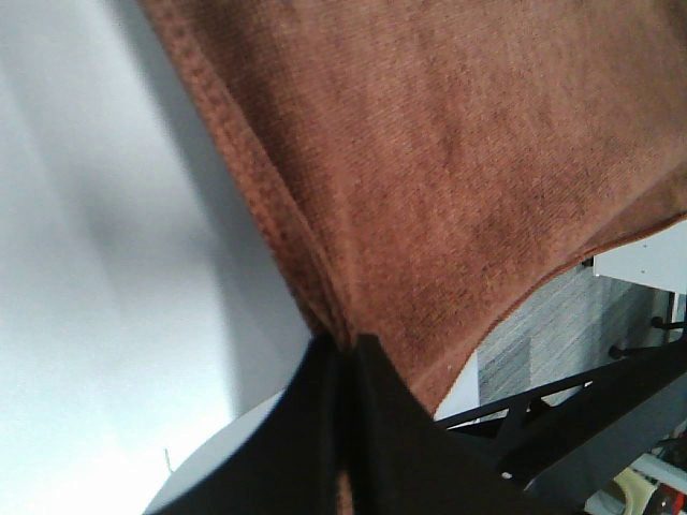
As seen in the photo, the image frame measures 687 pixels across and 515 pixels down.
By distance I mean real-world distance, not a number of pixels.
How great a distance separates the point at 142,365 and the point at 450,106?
0.124 metres

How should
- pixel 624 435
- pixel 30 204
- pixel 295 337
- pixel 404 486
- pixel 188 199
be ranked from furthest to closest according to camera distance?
pixel 624 435, pixel 295 337, pixel 188 199, pixel 30 204, pixel 404 486

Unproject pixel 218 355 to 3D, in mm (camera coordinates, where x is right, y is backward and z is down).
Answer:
(-34, -147, 34)

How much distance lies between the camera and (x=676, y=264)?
6.516ft

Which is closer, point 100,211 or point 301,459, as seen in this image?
point 301,459

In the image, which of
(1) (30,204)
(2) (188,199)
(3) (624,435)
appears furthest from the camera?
(3) (624,435)

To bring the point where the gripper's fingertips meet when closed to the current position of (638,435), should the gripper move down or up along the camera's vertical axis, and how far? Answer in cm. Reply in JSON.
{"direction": "down", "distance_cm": 14.2}

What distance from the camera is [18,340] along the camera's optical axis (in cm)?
11.3

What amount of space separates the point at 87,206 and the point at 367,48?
0.089 meters

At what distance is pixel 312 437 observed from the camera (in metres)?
0.077

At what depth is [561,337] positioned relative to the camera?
2373mm

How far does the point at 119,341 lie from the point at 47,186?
0.132 ft

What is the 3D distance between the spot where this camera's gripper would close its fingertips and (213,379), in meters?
0.045

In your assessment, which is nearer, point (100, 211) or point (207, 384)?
point (100, 211)

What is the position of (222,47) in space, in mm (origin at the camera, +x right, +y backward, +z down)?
(-29, -129, -45)

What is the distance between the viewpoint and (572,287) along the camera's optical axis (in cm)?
233.9

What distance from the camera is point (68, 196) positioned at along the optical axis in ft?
0.372

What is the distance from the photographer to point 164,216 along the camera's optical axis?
0.128 metres

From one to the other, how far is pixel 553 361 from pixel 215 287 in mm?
2490

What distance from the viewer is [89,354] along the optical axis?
0.406 ft

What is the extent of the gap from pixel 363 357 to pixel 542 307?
227.0 centimetres

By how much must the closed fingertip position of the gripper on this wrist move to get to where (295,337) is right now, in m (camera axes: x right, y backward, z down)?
(-0.014, -0.043, 0.000)

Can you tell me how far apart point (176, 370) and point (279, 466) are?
0.257ft

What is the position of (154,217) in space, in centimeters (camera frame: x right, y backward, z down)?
(-4.5, -12.6, -0.4)

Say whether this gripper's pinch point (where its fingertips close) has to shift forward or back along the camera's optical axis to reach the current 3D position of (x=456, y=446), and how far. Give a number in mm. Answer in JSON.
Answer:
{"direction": "back", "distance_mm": 46}

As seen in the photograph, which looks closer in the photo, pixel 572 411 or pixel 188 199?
pixel 188 199

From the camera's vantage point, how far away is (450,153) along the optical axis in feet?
0.595
